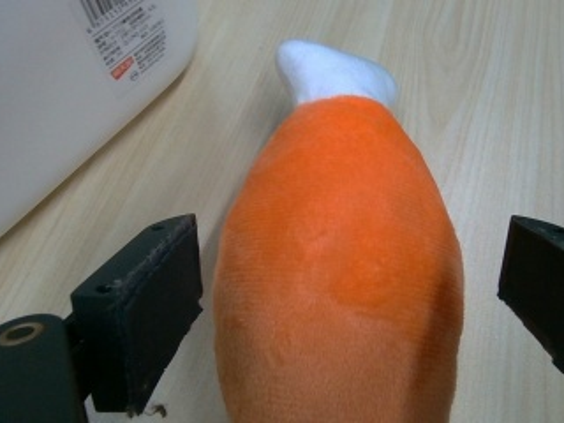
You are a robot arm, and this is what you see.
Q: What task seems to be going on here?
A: The robot seems to be about to pick up the orange plush drumstick.
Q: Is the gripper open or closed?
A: Open
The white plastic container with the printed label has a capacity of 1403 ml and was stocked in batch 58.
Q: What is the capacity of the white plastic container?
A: 1403 ml
Q: How far is the spot at pixel 515,296 located from the barcode label @ 124,34 in millimetres?
A: ~140 mm
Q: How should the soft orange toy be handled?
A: Squeeze gently around its sides
